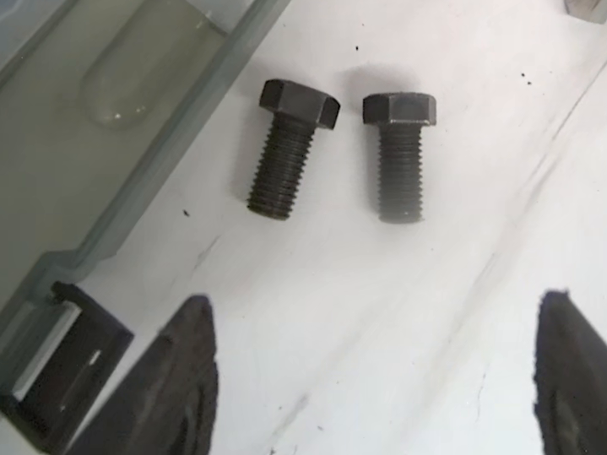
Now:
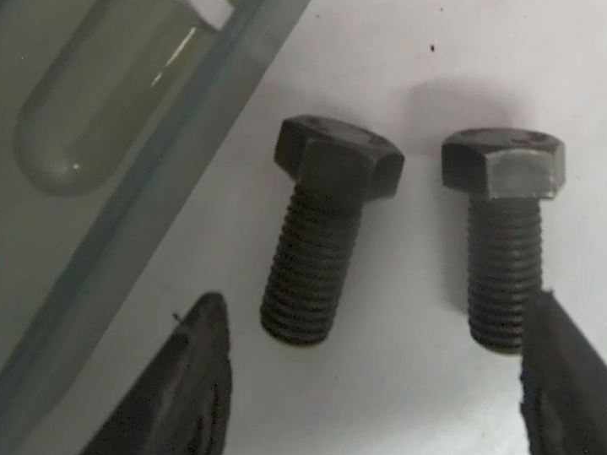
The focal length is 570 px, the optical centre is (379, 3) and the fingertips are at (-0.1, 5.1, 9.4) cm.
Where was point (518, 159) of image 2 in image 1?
[409, 99]
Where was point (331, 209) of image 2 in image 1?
[297, 129]
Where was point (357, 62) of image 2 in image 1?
[310, 55]
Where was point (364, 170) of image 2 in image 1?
[317, 103]
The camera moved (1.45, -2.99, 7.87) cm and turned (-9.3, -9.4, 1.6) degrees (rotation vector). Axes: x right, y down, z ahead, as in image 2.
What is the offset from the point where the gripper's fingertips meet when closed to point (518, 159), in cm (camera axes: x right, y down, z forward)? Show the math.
Same point in image 1: (409, 99)
Lens distortion: small
Without the rotation = (409, 99) rotated by (9.3, 9.4, -1.6) degrees = (505, 4)
Disparity in y = 4 - 159 = -155 px
Pixels from centre = 4 - 3 = 1 px
Depth = (focal length × move down - pixels from centre × move ahead) / disparity = (570 × (-2.99) - 1 × 7.87) / (-155) = (-1704.3 - 7.87) / (-155) = -1712.17 / (-155) = 11.0 cm
Right of the camera ≈ 2.7 cm
Down from the camera ≈ 2.8 cm
Offset = (right, down, depth) - fingertips = (2.7, 2.8, 11.0) - (-0.1, 5.1, 9.4) = (2.8, -2.3, 1.6) cm
Between the fingers? no
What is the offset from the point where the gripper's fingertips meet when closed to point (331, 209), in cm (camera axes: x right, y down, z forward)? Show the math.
Same point in image 1: (297, 129)
Lens distortion: small
Without the rotation = (297, 129) rotated by (9.3, 9.4, -1.6) degrees = (394, 34)
Disparity in y = 34 - 209 = -175 px
Pixels from centre = 34 - 3 = 31 px
Depth = (focal length × move down - pixels from centre × move ahead) / disparity = (570 × (-2.99) - 31 × 7.87) / (-175) = (-1704.3 - 243.97) / (-175) = -1948.27 / (-175) = 11.1 cm
Right of the camera ≈ -0.9 cm
Down from the camera ≈ 3.8 cm
Offset = (right, down, depth) - fingertips = (-0.9, 3.8, 11.1) - (-0.1, 5.1, 9.4) = (-0.8, -1.3, 1.7) cm
Between the fingers? no
